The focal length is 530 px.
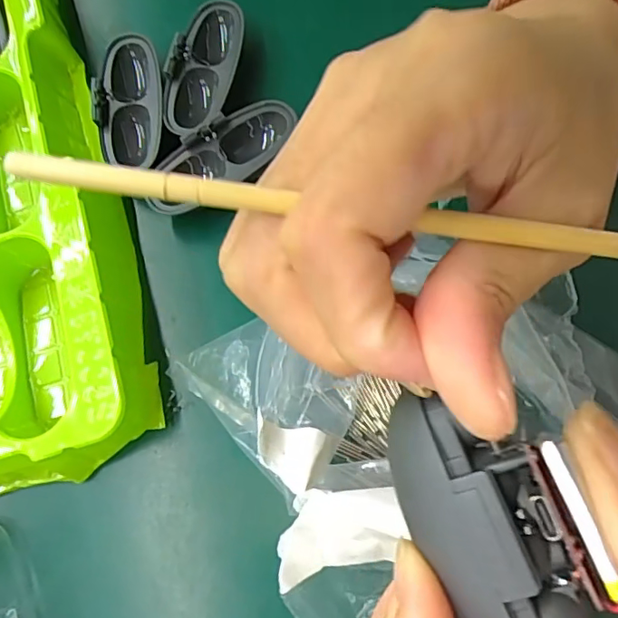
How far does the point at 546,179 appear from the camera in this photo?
0.365 feet

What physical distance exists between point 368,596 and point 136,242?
156 mm

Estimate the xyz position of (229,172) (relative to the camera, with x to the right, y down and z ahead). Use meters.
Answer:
(-0.032, -0.055, 0.216)

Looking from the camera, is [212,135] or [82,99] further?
[82,99]

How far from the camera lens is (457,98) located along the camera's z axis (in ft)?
0.297

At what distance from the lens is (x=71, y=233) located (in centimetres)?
18.9

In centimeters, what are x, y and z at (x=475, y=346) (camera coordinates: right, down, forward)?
(2.9, 0.7, 9.3)

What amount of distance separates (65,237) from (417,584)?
15.7 cm

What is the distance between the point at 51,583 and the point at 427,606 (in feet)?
0.484

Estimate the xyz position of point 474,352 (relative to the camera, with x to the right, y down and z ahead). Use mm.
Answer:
(29, 8, 92)

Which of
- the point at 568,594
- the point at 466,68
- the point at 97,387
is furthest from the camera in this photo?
the point at 97,387

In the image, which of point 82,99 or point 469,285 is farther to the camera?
point 82,99

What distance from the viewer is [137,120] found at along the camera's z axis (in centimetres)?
22.3

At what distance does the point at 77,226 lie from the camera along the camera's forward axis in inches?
7.44

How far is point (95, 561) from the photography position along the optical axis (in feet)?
0.664

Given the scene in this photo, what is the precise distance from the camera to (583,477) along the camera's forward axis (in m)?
0.112

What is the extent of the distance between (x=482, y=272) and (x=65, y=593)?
0.617 feet

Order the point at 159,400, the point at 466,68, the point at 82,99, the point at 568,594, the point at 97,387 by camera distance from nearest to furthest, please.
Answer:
the point at 466,68 < the point at 568,594 < the point at 97,387 < the point at 159,400 < the point at 82,99

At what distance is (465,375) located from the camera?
91 mm

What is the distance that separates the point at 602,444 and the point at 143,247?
179 millimetres

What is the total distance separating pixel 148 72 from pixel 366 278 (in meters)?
0.183

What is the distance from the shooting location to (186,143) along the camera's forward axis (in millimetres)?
212
